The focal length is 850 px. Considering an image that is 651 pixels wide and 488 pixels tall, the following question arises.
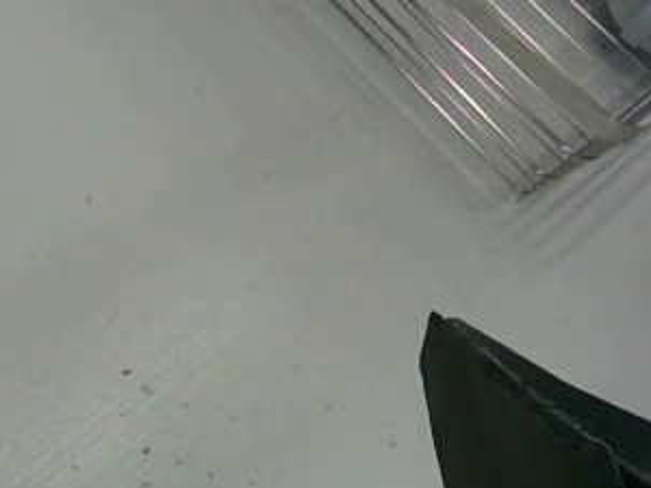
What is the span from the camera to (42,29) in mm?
474

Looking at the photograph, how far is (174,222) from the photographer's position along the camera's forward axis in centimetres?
44.5

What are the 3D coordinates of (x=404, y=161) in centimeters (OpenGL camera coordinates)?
(4.6, 4.9, -51.5)

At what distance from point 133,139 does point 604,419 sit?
393mm

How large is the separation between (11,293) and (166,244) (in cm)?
8.3

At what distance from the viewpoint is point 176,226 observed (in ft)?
1.459

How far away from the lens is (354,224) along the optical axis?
483 mm

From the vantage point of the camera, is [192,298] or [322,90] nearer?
[192,298]

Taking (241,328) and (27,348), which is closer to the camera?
(27,348)

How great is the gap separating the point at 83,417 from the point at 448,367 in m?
0.287

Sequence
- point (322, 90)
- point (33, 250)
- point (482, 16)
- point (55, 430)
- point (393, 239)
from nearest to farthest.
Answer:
point (55, 430) < point (33, 250) < point (482, 16) < point (393, 239) < point (322, 90)

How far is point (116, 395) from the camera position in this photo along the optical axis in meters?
0.393

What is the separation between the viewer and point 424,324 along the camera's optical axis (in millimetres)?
468

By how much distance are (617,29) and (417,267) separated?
10.75 inches

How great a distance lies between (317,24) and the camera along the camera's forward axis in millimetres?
545

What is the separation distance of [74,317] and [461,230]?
22.9 cm

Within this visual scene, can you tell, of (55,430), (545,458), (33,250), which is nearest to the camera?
(545,458)

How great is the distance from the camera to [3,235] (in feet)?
1.342

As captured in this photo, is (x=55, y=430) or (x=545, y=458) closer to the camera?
(x=545, y=458)

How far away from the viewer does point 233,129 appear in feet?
1.593

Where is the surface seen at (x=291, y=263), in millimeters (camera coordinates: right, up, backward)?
(-19, -10, -457)

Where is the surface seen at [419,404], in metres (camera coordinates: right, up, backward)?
(0.047, -0.082, -0.445)
